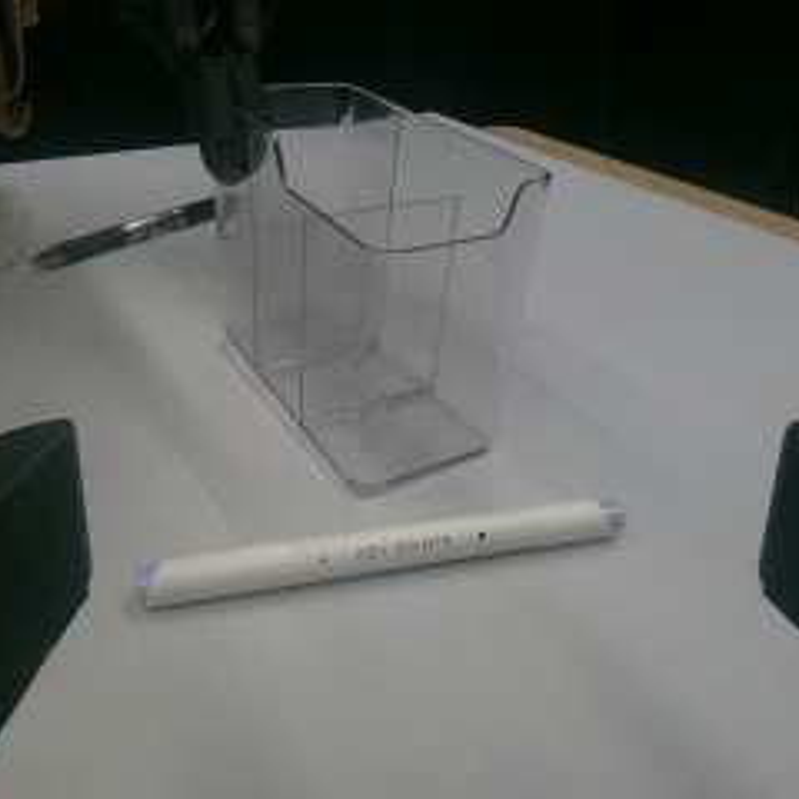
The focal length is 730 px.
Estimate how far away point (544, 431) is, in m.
0.275
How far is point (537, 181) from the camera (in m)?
0.207
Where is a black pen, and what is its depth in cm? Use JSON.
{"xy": [124, 231], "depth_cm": 41.8}
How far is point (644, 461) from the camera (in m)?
0.260
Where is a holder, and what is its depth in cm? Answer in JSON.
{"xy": [391, 284], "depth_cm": 20.2}
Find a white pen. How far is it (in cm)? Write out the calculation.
Position in the image: (374, 550)
Opposite edges: (139, 588), (619, 513)
Apparent size = √((619 − 139)² + (588 − 513)²) = 486 px
Physical size ≈ 14.4 cm
Depth = focal length × physical size / apparent size = 730 × 14.4 / 486 = 21.6 cm
